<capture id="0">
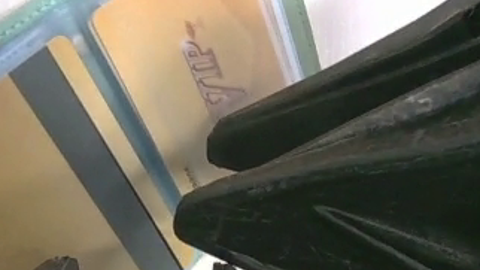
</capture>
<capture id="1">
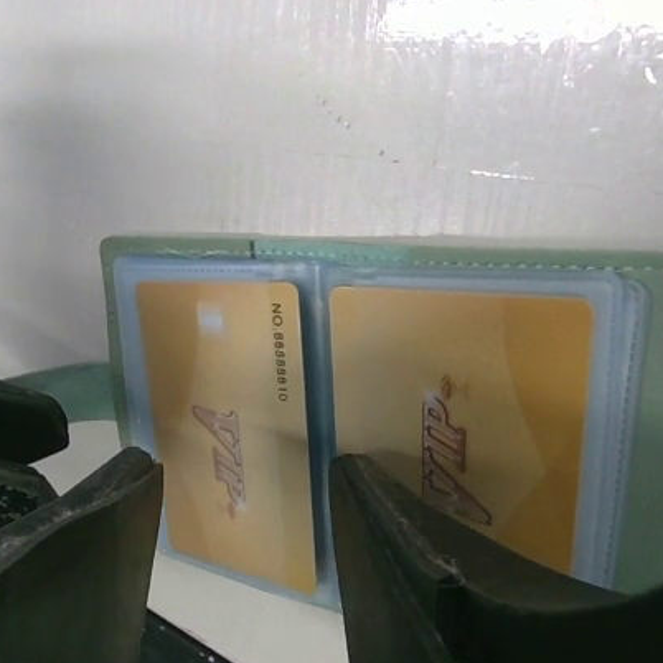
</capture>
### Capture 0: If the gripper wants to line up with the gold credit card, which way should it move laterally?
left

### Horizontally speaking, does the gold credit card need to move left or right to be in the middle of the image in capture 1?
right

